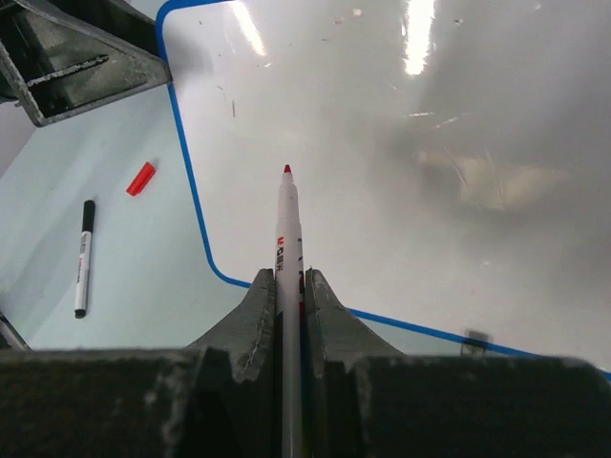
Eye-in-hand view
[INFO] depth of the red-tipped marker at (289, 229): 0.15 metres
[INFO] the surface at (431, 332) compared to the surface at (489, 45), nearer: the surface at (489, 45)
[INFO] the surface at (112, 56) z-depth: 0.23 metres
[INFO] camera-to-surface at (501, 395) distance: 0.03 metres
[INFO] the surface at (597, 217)-to-surface at (207, 319) depth gap: 0.16 metres
[INFO] camera depth of the surface at (317, 333): 0.09 metres
[INFO] distance the surface at (489, 45) to the red-tipped marker at (289, 229): 0.13 metres
[INFO] the surface at (317, 333)–the surface at (112, 56) distance: 0.22 metres
